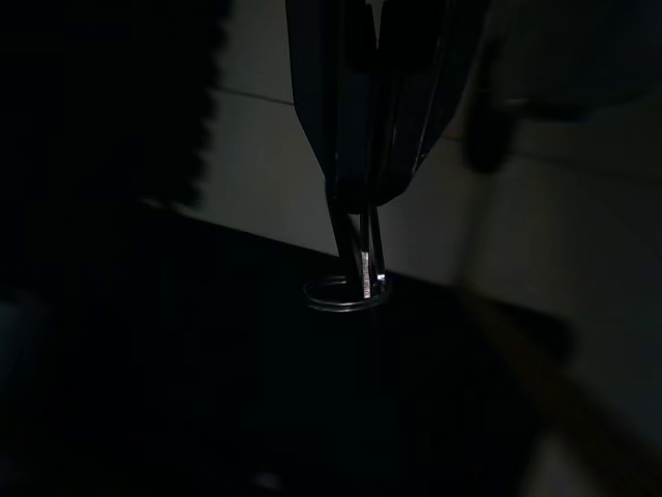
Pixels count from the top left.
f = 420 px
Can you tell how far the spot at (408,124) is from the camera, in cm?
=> Approximately 7.5 centimetres.
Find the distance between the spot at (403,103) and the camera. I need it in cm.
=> The camera is 7.0 centimetres from the spot at (403,103).
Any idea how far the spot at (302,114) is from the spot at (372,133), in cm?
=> Roughly 2.1 centimetres.
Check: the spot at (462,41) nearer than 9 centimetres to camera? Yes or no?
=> Yes
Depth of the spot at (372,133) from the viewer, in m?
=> I'd say 0.075 metres.
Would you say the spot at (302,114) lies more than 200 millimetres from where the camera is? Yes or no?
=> No
